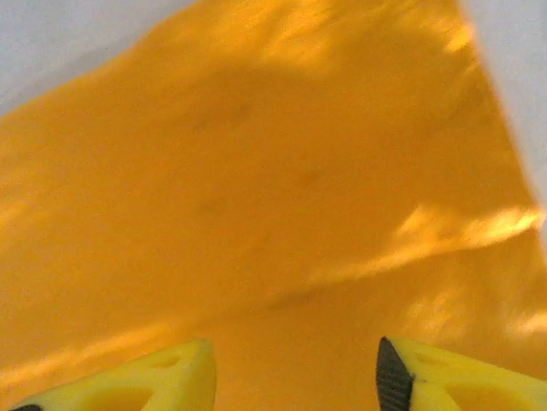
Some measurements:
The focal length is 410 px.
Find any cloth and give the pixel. [274, 160]
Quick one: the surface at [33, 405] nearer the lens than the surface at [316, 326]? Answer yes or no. yes
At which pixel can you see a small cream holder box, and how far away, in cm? I can't answer that: there isn't a small cream holder box in the photo.
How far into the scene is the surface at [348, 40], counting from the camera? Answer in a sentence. From where the picture was taken, the surface at [348, 40] is about 14 cm away.
